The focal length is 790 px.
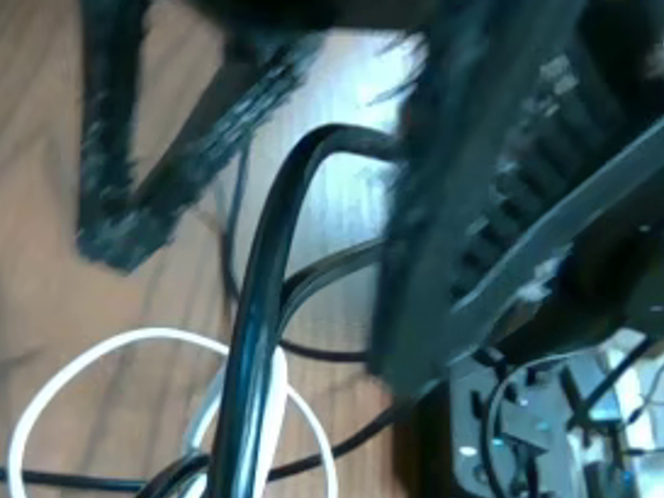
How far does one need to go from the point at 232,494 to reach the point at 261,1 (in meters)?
0.12

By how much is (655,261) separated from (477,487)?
0.386 ft

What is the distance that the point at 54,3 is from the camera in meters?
0.41

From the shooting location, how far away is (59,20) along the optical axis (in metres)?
0.41

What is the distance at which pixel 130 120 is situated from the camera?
160 mm

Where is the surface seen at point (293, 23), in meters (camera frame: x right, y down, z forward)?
(-0.009, -0.051, 0.180)

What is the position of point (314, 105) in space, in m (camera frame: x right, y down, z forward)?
(-0.012, -0.087, 0.490)

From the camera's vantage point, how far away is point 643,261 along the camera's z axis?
31.0 cm

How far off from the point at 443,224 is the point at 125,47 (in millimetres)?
81

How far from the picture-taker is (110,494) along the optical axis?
0.28 metres

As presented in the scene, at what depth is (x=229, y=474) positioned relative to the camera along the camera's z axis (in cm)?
8.9

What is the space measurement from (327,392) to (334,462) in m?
0.03

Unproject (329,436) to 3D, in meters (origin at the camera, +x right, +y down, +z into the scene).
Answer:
(-0.002, 0.083, 0.349)

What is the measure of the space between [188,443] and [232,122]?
0.16 m

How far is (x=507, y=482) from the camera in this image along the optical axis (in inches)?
13.93

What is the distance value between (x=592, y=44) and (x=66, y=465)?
22.6cm

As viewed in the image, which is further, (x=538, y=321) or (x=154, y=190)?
(x=538, y=321)

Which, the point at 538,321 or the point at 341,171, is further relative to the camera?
the point at 341,171

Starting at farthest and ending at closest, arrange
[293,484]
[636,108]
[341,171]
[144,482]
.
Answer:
1. [341,171]
2. [293,484]
3. [144,482]
4. [636,108]

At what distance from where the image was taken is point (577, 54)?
0.13 metres

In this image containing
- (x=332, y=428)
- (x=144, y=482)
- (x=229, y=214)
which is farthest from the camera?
(x=229, y=214)

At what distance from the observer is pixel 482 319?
128 mm

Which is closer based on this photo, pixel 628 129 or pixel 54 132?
pixel 628 129
